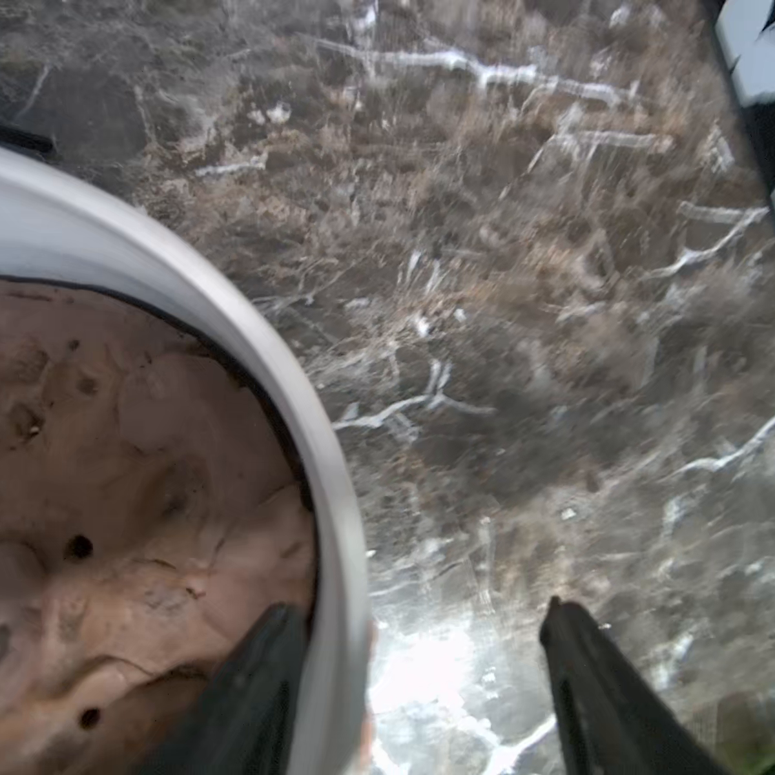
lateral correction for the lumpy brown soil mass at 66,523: left
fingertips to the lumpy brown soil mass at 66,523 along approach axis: 38 millimeters
